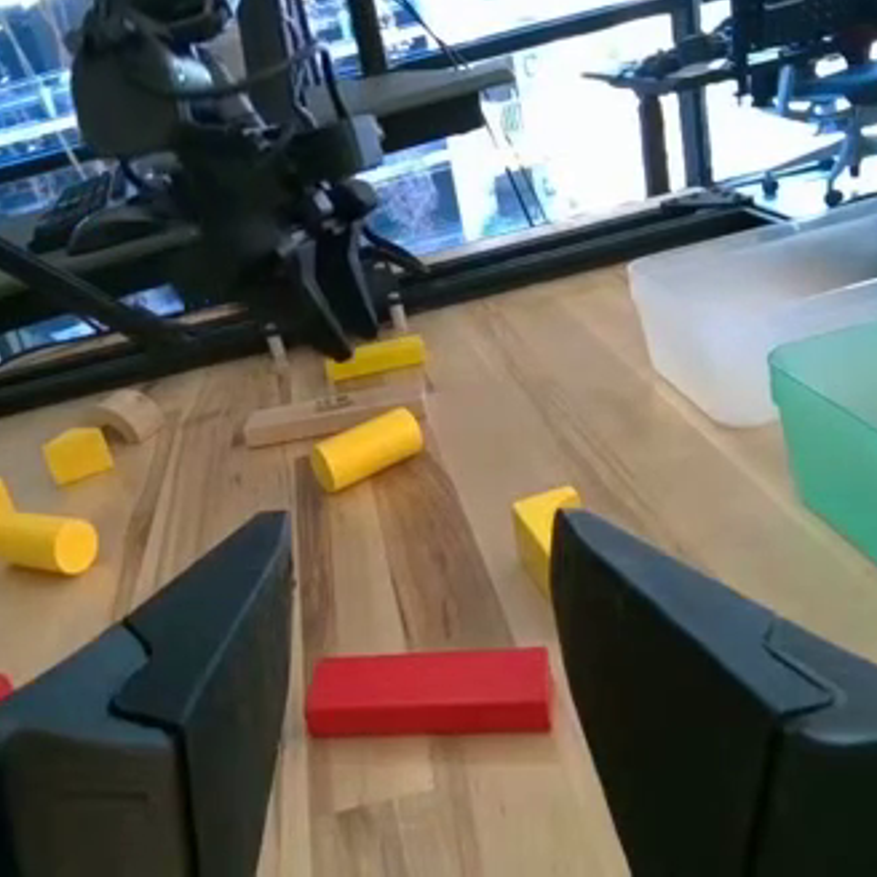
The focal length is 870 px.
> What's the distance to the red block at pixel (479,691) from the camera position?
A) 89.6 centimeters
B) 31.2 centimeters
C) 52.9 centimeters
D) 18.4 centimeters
B)
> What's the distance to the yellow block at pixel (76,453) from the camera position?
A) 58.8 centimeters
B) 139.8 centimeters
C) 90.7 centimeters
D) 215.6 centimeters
A)
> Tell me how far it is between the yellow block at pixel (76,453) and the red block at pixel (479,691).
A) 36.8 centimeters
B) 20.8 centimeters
A)
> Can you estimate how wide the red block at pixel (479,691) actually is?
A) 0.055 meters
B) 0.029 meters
B)
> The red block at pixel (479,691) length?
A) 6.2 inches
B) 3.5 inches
B)
